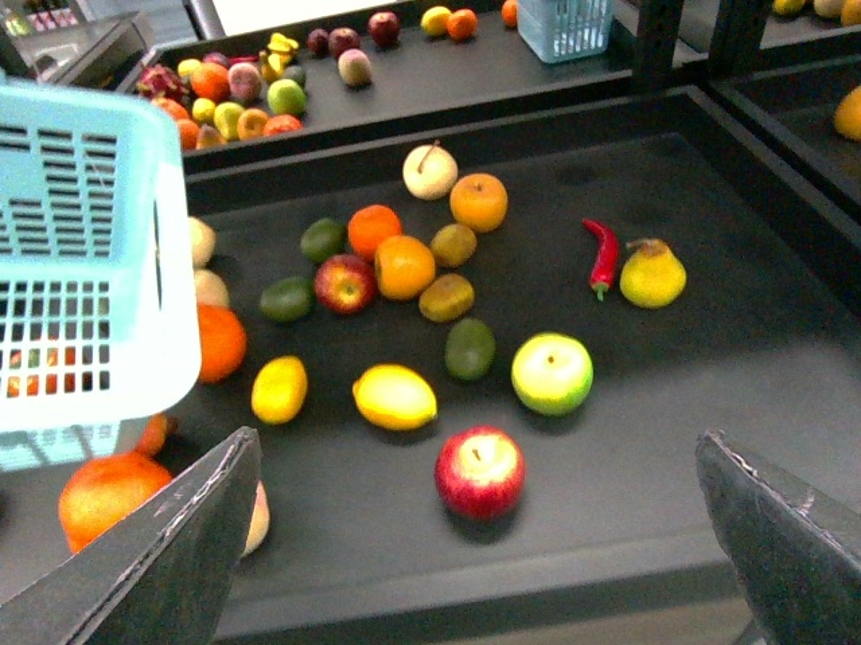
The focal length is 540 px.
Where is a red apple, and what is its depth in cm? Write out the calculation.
Position in the image: (480, 470)
Edges: (480, 426), (480, 519)
Span in the image = 519 − 426 = 93 px
True span ≈ 8.3 cm
Distance = focal length × true span / span in the image = 540 × 8.3 / 93 = 48.2 cm
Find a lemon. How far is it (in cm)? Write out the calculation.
Position in the image: (393, 398)
Edges: (377, 364), (410, 430)
Span in the image = √((410 − 377)² + (430 − 364)²) = 74 px
True span ≈ 8.3 cm
Distance = focal length × true span / span in the image = 540 × 8.3 / 74 = 60.6 cm
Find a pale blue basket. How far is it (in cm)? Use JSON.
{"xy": [81, 269], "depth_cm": 56.3}
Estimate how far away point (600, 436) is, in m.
0.54
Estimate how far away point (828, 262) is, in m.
0.64
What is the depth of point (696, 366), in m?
0.59
